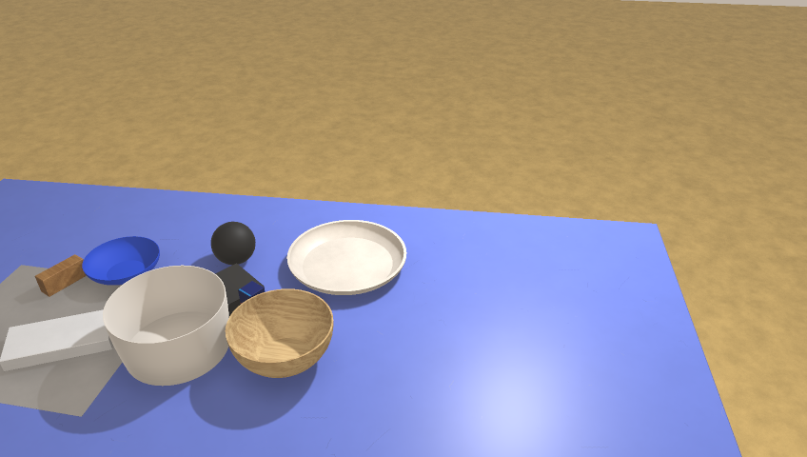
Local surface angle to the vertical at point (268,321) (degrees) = 37
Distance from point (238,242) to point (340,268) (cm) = 17.0
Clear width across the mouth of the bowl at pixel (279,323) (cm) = 13.9
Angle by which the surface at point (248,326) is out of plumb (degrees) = 29
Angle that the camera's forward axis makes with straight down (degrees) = 55
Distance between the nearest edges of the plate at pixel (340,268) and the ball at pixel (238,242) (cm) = 5.6
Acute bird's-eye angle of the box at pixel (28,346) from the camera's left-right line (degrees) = 18
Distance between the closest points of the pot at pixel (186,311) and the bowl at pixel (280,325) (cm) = 0.6
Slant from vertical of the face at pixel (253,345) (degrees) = 46
